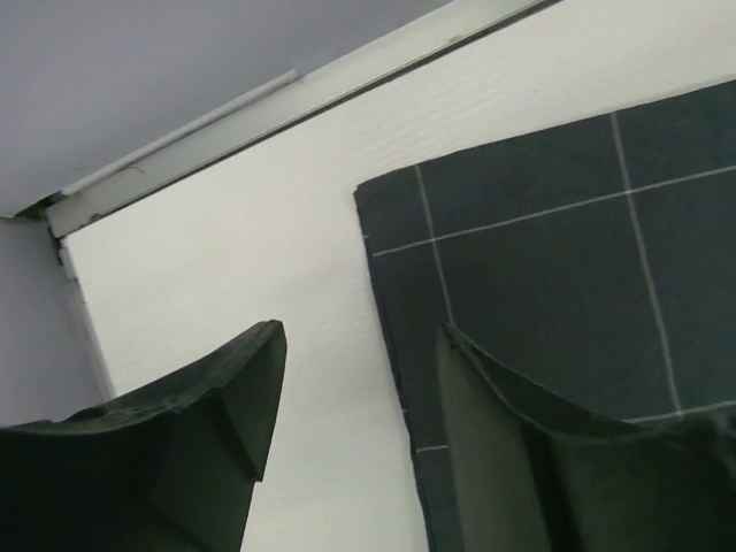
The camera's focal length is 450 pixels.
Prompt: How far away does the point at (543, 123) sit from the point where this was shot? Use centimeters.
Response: 20 centimeters

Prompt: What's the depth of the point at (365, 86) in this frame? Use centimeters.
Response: 23 centimeters

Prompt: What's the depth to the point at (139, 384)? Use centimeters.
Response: 26 centimeters

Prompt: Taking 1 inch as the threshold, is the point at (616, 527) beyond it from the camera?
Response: Yes

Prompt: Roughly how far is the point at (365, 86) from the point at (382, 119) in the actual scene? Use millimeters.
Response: 22 millimeters

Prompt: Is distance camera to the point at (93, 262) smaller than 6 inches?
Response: No

